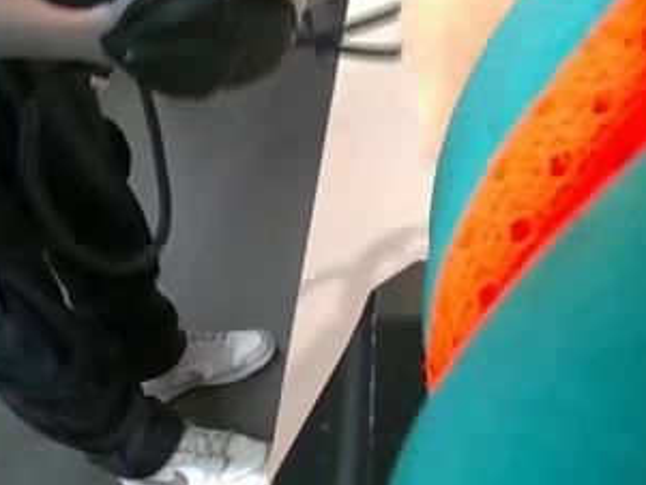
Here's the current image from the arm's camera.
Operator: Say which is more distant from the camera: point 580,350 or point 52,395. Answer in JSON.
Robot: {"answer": "point 52,395"}
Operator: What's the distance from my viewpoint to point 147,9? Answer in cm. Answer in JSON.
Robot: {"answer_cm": 28.8}
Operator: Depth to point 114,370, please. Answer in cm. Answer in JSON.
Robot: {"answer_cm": 97.0}
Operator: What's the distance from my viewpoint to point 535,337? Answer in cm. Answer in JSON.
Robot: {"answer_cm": 5.1}
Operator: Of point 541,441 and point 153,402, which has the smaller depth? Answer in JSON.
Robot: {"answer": "point 541,441"}
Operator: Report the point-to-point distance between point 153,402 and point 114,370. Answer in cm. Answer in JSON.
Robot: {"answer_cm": 7.0}
